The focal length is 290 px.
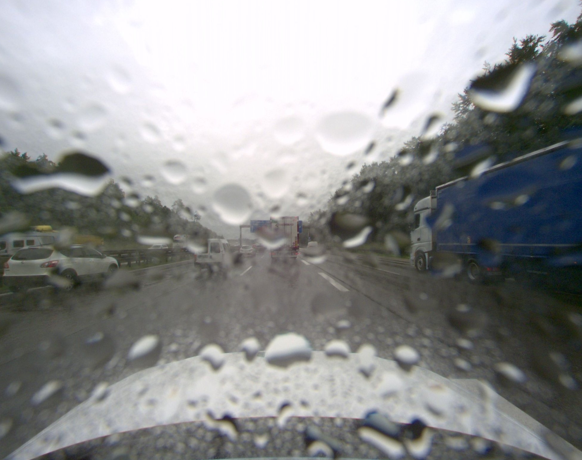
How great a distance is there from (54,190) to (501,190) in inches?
3049

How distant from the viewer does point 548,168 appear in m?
7.85

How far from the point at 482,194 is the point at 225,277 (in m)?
11.9

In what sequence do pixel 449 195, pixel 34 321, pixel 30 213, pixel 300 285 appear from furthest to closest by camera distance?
pixel 30 213, pixel 300 285, pixel 449 195, pixel 34 321

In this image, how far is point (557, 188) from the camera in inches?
298

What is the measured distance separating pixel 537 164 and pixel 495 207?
1.78 m

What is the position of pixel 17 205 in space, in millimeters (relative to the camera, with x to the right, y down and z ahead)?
(-52590, -4549, 52821)

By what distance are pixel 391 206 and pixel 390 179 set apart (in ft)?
18.4

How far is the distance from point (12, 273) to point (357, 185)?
68033 millimetres

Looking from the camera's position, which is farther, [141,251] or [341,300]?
[141,251]

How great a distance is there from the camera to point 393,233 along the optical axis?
6870 cm

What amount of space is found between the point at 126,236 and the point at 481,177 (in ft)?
273

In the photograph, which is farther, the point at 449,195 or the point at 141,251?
the point at 141,251

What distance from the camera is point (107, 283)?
1147 centimetres

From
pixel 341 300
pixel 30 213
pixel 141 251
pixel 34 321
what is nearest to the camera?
pixel 341 300

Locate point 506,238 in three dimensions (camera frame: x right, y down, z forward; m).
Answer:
(6.59, 0.27, 9.24)

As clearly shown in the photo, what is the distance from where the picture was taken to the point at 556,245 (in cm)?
756

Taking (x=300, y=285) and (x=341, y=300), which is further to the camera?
(x=300, y=285)

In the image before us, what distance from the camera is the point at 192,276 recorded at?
15070 millimetres

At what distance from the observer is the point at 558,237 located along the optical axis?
7.53 metres

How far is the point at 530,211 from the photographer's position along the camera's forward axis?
27.3ft

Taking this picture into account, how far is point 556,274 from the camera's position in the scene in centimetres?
757

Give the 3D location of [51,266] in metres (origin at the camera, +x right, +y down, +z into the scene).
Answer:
(-7.61, 1.15, 8.67)
